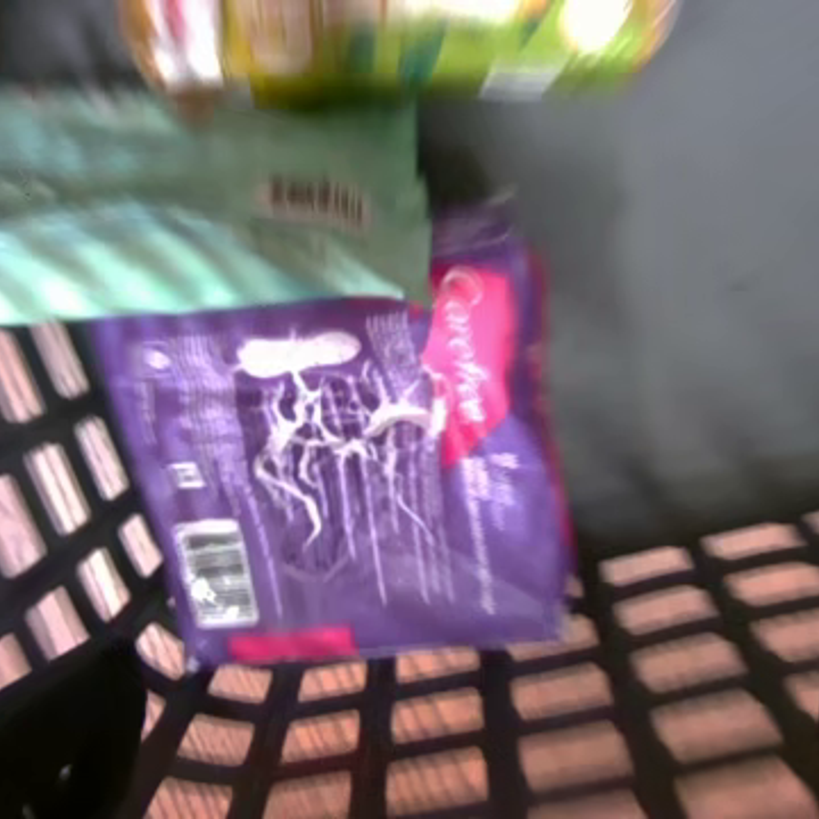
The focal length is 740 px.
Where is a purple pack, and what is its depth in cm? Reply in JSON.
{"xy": [335, 428], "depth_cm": 19.3}
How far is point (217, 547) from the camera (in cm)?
20.7
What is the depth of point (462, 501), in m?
0.20
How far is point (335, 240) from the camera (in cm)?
17.3
